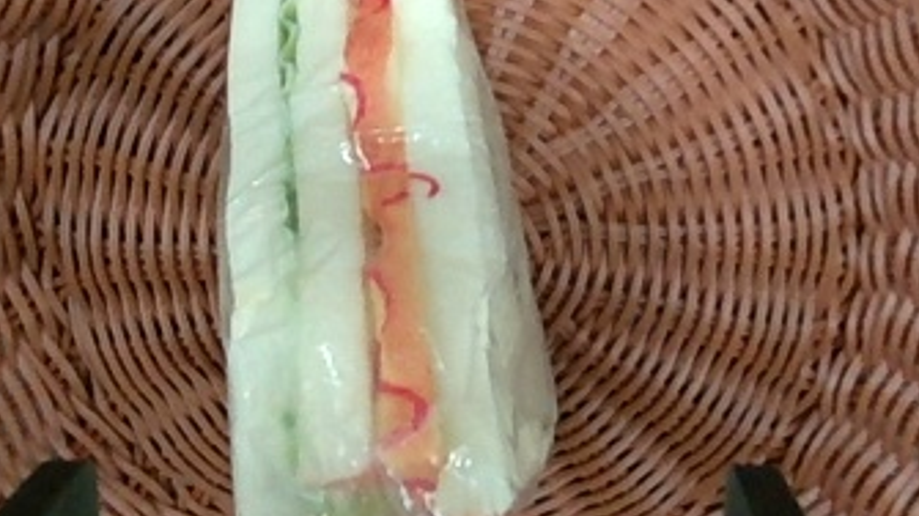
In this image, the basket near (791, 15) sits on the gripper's right.
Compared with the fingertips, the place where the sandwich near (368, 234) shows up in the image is higher.
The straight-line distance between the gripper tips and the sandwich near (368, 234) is 1.8 inches.
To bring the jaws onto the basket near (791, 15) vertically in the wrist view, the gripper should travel 2.6 inches up.
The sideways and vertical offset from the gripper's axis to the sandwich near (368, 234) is 0.4 inches left and 1.2 inches up.
